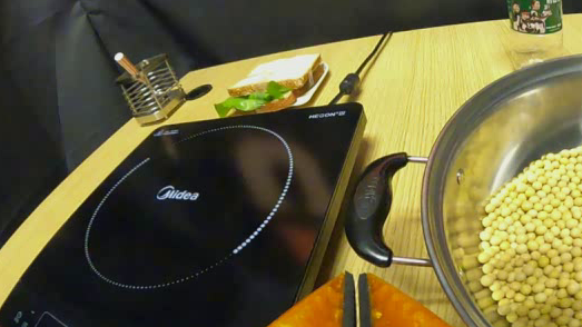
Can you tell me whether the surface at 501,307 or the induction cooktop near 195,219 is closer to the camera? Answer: The surface at 501,307, by the look of it.
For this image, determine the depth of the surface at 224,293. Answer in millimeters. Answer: Maybe 188 millimetres.
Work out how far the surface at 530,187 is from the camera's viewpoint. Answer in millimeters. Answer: It's 210 millimetres away.
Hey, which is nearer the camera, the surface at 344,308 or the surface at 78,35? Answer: The nearer one is the surface at 344,308.
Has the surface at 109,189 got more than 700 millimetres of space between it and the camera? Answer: no
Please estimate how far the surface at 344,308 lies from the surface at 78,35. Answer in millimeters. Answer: About 1011 millimetres apart.
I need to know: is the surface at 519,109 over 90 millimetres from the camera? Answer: yes
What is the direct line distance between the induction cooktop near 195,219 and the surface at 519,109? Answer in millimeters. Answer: About 251 millimetres apart.
